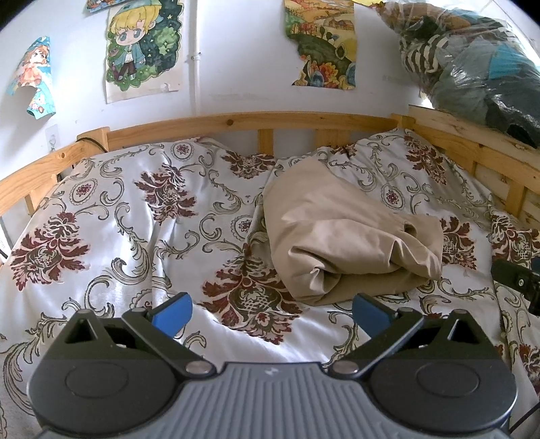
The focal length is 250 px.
Query: In this image, which is closer: the patterned bedcover at pixel 135,215 or the spot at 401,245?
Result: the spot at 401,245
Query: In this image, which is closer: the spot at 214,199 or the wooden rail at pixel 236,122?
Result: the spot at 214,199
Query: In this image, which is closer: the spot at 375,222 or the spot at 238,128?
Result: the spot at 375,222
Query: In this image, which is closer: the spot at 227,297 or the spot at 226,261?
Result: the spot at 227,297
